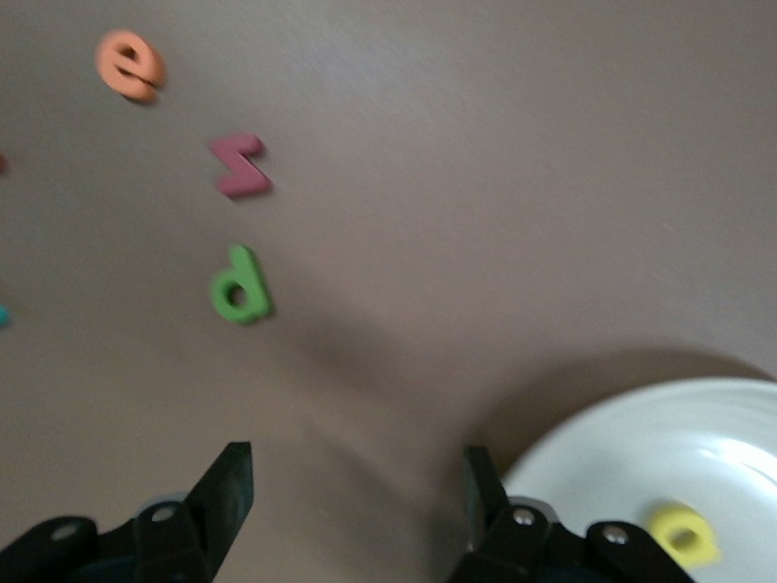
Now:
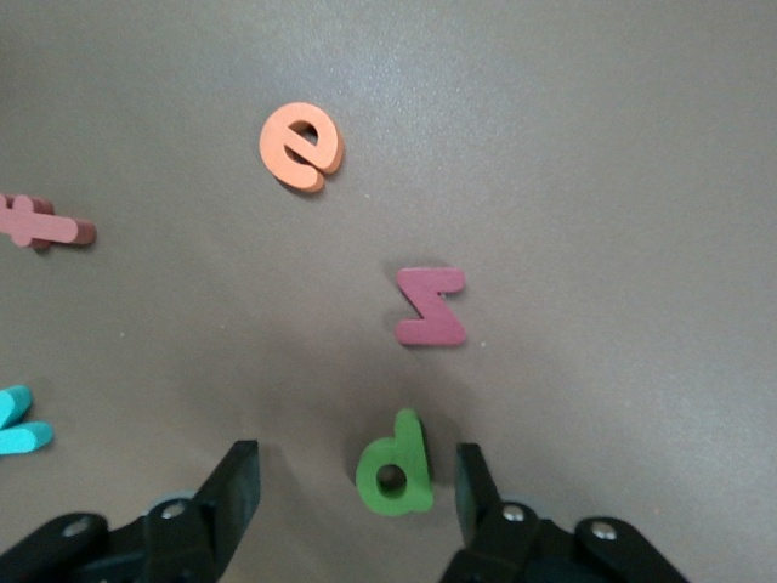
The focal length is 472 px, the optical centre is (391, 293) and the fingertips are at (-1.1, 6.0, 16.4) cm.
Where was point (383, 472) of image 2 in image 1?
[228, 291]
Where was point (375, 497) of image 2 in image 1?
[227, 309]
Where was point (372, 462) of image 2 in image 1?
[218, 285]
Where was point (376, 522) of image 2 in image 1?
[232, 326]
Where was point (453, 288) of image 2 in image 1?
[251, 147]
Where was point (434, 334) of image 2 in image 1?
[245, 184]
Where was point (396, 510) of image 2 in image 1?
[244, 316]
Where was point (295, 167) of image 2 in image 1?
[125, 80]
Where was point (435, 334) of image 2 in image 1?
[245, 184]
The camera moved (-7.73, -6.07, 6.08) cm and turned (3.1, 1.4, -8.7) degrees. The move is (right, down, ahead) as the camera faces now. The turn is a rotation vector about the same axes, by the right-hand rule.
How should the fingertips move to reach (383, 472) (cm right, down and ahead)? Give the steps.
In image 1: (228, 291)
Lens distortion: small
Corrected for the turn = (228, 291) rotated by (-3.1, -1.4, 8.7) degrees = (215, 291)
Parallax in y = 291 - 472 = -181 px
Pixels from centre = 291 - 293 = -2 px
Depth = (focal length * move down - pixels from centre * move ahead) / parallax = (472 * (-6.07) - (-2) * 6.08) / (-181) = (-2865.04 - (-12.16)) / (-181) = -2852.88 / (-181) = 15.8 cm
Right of the camera = (x - centre x) * depth / focal length = (383 - 391) * 15.8 / 472 = -0.3 cm
Down from the camera = (y - centre y) * depth / focal length = (472 - 293) * 15.8 / 472 = 6.0 cm
Offset = (right, down, depth) - fingertips = (-0.3, 6.0, 15.8) - (-1.1, 6.0, 16.4) = (0.8, 0.0, -0.6) cm
Is that point where the fingertips would close? yes
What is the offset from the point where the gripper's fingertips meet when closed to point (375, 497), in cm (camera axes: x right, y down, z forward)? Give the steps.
In image 1: (227, 309)
Lens distortion: small
Corrected for the turn = (227, 309) rotated by (-3.1, -1.4, 8.7) degrees = (211, 309)
Parallax in y = 309 - 497 = -188 px
Pixels from centre = 309 - 293 = 16 px
Depth = (focal length * move down - pixels from centre * move ahead) / parallax = (472 * (-6.07) - 16 * 6.08) / (-188) = (-2865.04 - 97.28) / (-188) = -2962.32 / (-188) = 15.8 cm
Right of the camera = (x - centre x) * depth / focal length = (375 - 391) * 15.8 / 472 = -0.5 cm
Down from the camera = (y - centre y) * depth / focal length = (497 - 293) * 15.8 / 472 = 6.8 cm
Offset = (right, down, depth) - fingertips = (-0.5, 6.8, 15.8) - (-1.1, 6.0, 16.4) = (0.6, 0.8, -0.6) cm
Is that point where the fingertips would close? yes
